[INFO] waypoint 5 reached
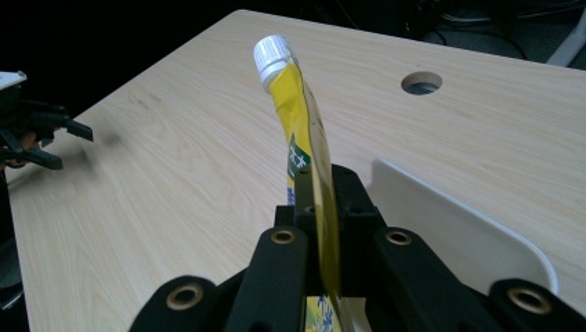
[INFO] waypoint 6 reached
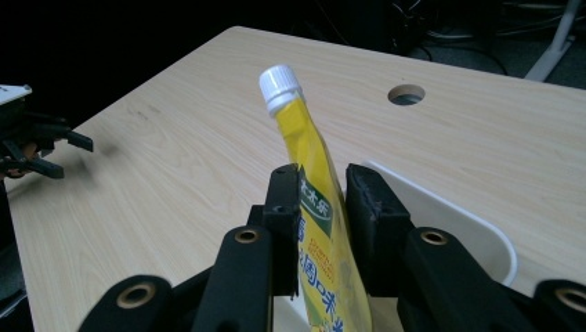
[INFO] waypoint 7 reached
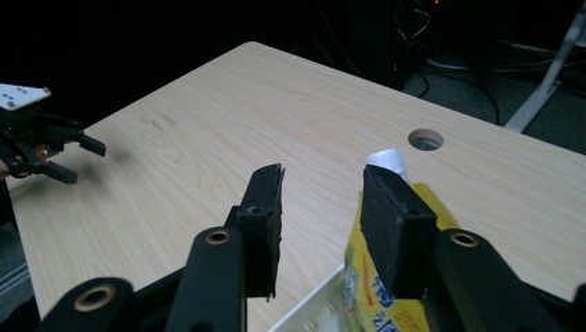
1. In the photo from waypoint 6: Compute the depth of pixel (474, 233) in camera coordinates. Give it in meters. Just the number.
0.194
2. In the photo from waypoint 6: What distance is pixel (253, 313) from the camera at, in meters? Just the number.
0.049
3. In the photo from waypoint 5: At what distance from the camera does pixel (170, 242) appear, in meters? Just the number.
0.338
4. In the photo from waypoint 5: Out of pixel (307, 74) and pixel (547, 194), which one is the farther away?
pixel (307, 74)
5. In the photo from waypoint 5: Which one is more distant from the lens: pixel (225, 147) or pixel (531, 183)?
pixel (225, 147)
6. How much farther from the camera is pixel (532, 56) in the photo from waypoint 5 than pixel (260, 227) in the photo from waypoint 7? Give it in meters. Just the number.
1.182
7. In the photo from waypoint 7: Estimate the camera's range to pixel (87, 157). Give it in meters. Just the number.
0.557
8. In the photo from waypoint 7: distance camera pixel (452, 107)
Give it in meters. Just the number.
1.454
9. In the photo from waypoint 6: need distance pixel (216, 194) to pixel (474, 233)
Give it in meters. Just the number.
0.293
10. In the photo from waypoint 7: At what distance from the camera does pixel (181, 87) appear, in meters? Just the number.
0.673
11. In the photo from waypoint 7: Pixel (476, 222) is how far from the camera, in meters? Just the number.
0.338
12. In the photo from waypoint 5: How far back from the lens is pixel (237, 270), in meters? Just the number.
0.293
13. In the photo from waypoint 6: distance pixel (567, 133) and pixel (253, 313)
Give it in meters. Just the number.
0.392
